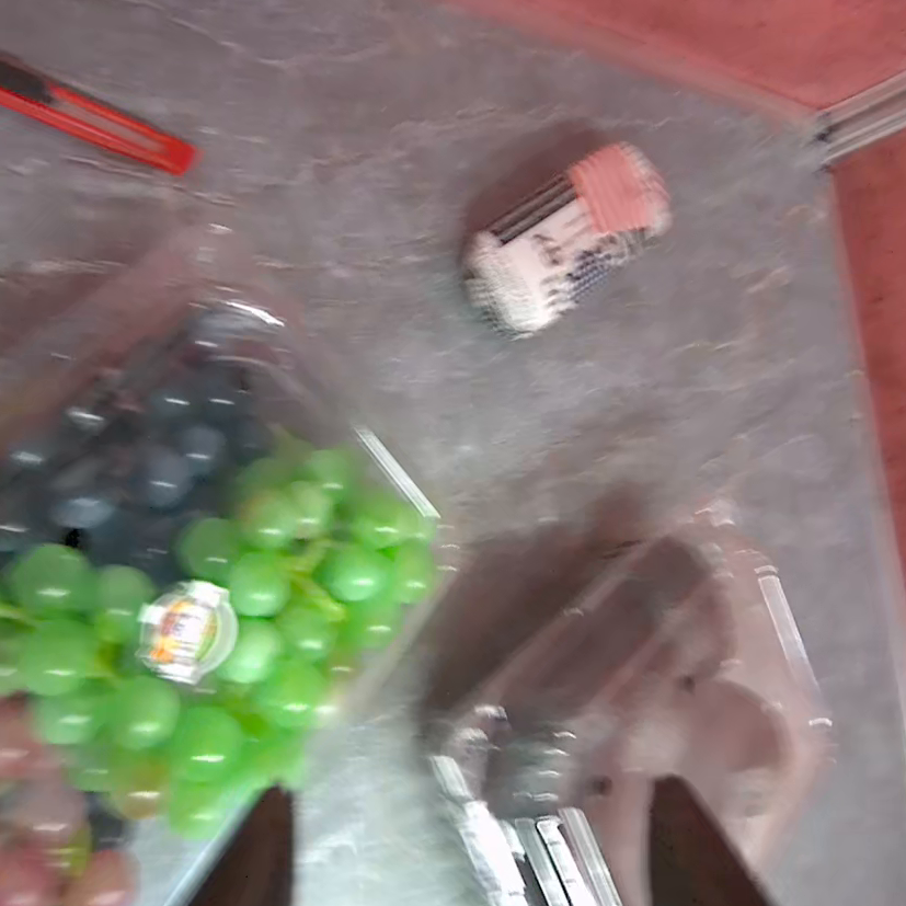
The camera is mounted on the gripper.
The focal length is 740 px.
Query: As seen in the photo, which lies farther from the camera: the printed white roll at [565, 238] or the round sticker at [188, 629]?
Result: It would be the printed white roll.
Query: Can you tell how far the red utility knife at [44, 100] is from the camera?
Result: The red utility knife at [44, 100] sits about 27.8 centimetres away.
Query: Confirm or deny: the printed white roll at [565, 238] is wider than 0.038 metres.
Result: Yes.
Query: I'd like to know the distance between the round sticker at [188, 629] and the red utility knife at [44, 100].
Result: It comes to 19.9 centimetres.
